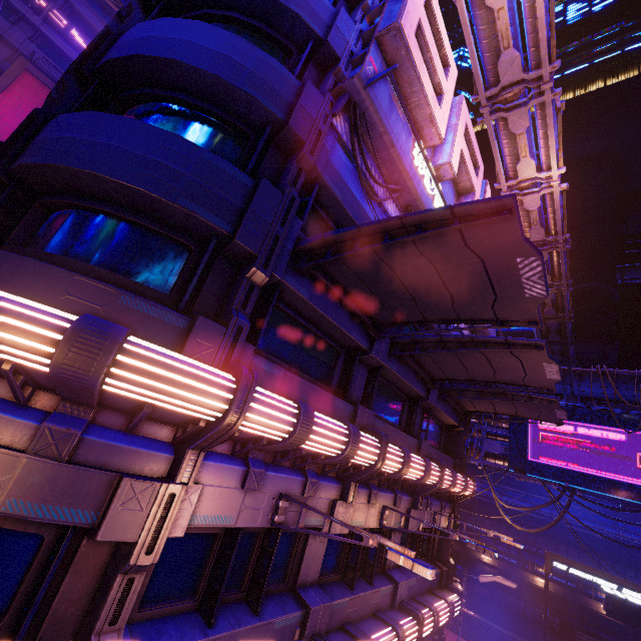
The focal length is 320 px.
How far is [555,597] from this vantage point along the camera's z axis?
105 feet

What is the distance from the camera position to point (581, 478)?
693 inches

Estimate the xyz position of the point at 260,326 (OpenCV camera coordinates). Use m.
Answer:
(-1.31, 0.12, 7.05)

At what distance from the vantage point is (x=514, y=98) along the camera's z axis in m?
13.5

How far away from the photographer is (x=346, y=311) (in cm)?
866

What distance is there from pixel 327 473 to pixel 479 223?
6487 mm

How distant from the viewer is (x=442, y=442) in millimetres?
16062

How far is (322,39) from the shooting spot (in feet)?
25.8

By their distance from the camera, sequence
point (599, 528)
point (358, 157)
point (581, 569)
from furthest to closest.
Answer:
point (599, 528), point (581, 569), point (358, 157)

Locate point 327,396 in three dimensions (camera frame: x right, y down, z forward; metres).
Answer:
(0.16, 1.89, 8.00)

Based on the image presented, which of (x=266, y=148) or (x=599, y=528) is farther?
(x=599, y=528)

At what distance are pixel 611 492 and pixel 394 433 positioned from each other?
1504 centimetres

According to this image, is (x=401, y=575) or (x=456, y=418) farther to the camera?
(x=456, y=418)

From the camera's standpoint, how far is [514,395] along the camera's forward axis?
12305mm

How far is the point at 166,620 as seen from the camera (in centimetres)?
536

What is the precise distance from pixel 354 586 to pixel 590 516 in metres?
37.1

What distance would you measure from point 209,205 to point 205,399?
334 cm

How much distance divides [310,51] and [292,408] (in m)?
8.69

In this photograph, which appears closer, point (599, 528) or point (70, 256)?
point (70, 256)

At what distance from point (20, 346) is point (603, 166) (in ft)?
274

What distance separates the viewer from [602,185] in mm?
59781

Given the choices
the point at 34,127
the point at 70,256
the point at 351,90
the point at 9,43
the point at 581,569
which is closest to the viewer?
the point at 70,256

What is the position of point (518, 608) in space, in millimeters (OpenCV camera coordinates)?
(18680, 27192, 30266)
